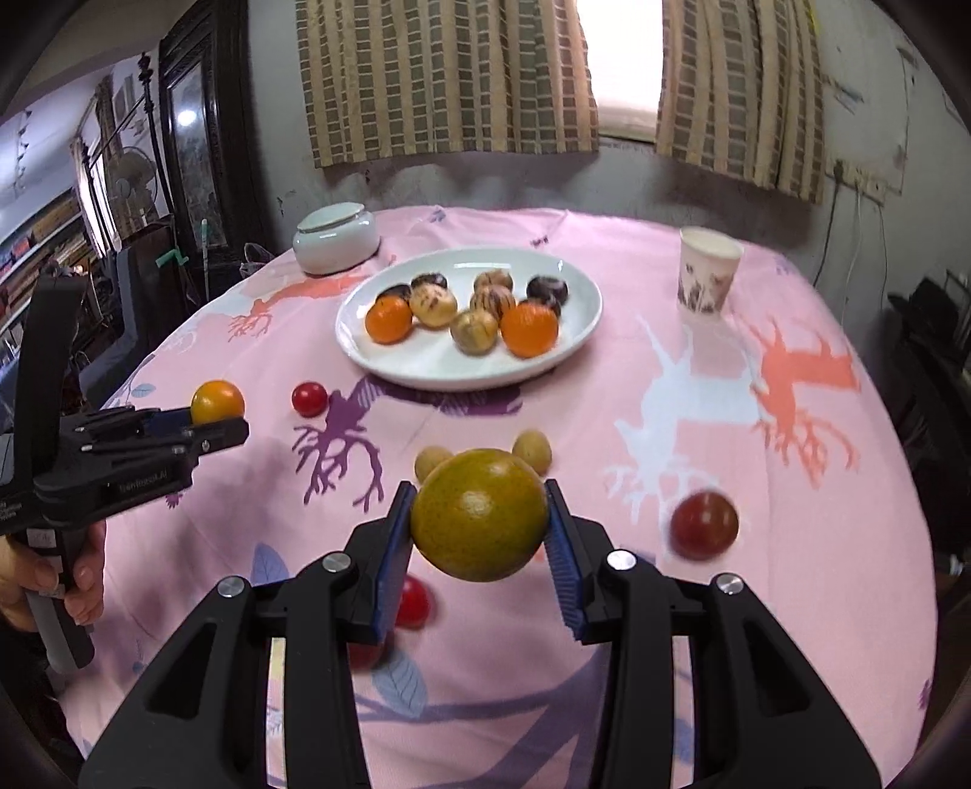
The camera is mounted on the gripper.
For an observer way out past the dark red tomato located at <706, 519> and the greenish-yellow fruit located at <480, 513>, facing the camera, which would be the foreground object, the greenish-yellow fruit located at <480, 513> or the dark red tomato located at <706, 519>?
The dark red tomato.
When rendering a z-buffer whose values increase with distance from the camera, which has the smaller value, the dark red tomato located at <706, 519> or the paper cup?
The dark red tomato.
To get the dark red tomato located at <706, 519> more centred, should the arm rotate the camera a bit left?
No.
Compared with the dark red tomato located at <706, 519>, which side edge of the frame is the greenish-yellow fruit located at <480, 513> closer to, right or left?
Left.
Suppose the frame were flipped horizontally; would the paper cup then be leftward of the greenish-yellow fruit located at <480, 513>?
Yes.
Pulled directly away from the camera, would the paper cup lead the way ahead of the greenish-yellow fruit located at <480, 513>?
Yes.
